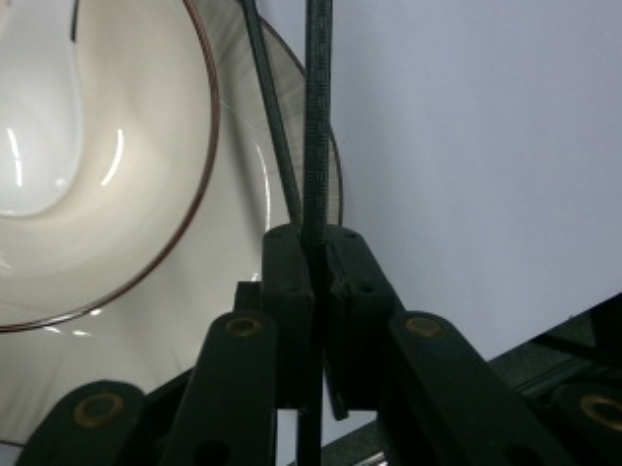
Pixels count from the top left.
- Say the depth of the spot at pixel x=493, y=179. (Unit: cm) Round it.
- Its depth is about 23 cm.
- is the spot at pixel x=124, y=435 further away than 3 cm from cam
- Yes
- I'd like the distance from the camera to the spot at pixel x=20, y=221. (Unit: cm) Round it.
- Estimated at 14 cm.
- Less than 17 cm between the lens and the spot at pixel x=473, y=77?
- No
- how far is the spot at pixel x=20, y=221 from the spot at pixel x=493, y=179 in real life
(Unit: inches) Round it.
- 8 in
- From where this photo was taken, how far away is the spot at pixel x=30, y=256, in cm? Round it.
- Its depth is about 14 cm.
